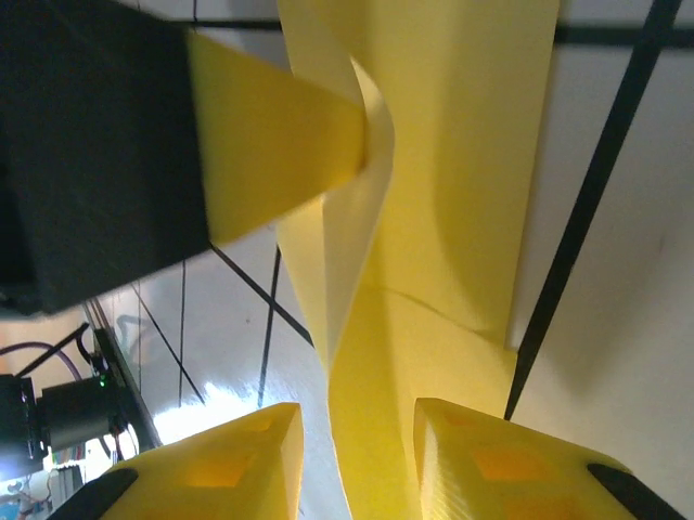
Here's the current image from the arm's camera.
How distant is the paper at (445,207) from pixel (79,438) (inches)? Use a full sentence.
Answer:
distance from pixel (79,438) to the paper at (445,207) is roughly 17.6 inches
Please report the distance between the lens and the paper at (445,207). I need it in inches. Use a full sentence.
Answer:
Relative to the camera, the paper at (445,207) sits at a depth of 4.0 inches.
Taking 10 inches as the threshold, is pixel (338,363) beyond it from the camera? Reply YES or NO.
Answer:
NO
